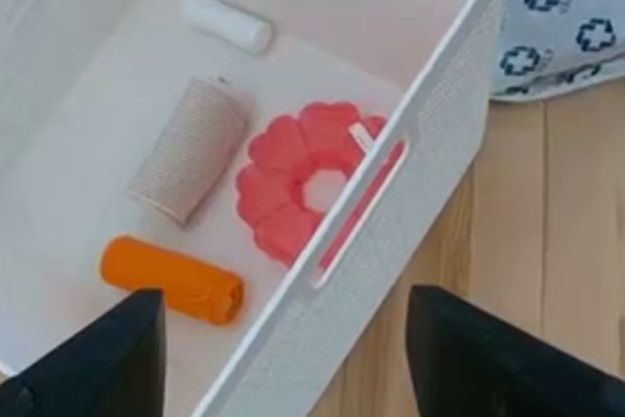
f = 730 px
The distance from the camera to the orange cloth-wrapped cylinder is 50 centimeters.
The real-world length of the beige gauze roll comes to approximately 10 centimeters.
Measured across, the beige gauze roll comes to 5 centimeters.
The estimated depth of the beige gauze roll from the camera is 54 centimeters.
